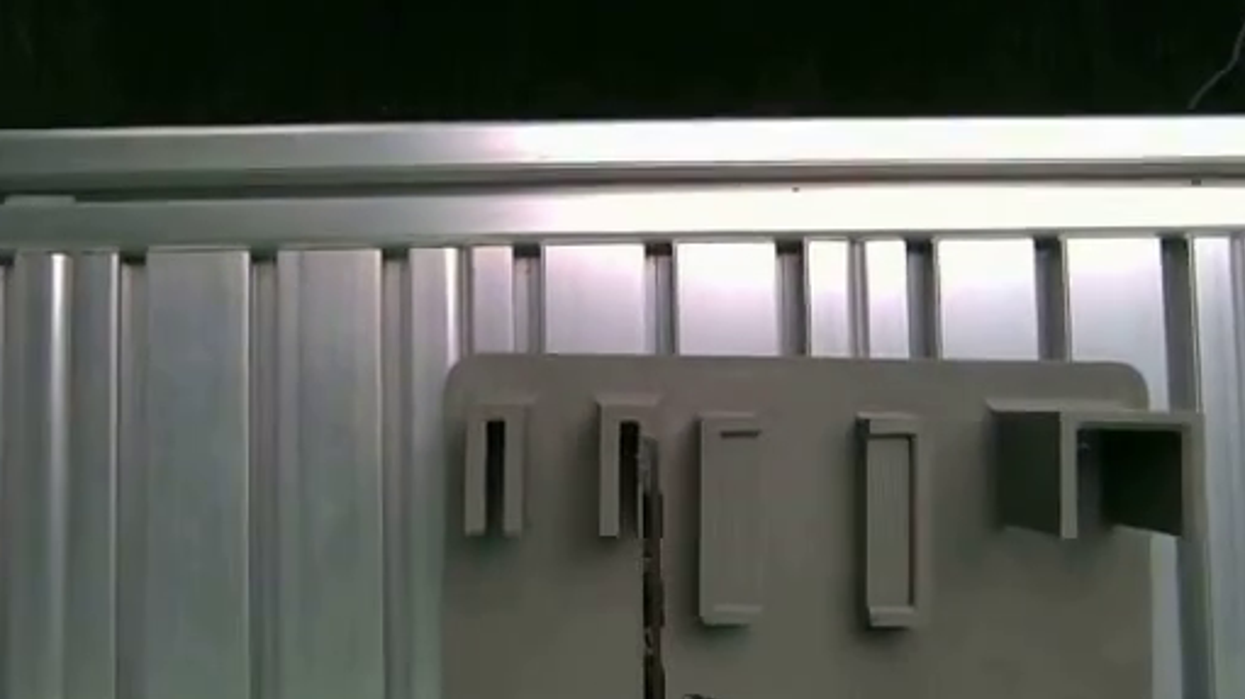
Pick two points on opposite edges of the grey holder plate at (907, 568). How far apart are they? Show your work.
Physical size ≈ 20.5 cm
Opposite edges: (443, 626), (1148, 638)
Apparent size = √((1148 - 443)² + (638 - 626)²) = 705 px
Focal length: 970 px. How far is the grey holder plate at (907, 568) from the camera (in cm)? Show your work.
Depth = focal length · physical size / apparent size = 970 · 20.5 / 705 = 28.2 cm
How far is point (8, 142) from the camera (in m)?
0.29
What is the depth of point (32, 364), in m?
0.28
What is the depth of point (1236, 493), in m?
0.29
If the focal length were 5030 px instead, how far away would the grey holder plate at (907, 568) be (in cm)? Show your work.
Depth = focal length · physical size / apparent size = 5030 · 20.5 / 705 = 146.3 cm
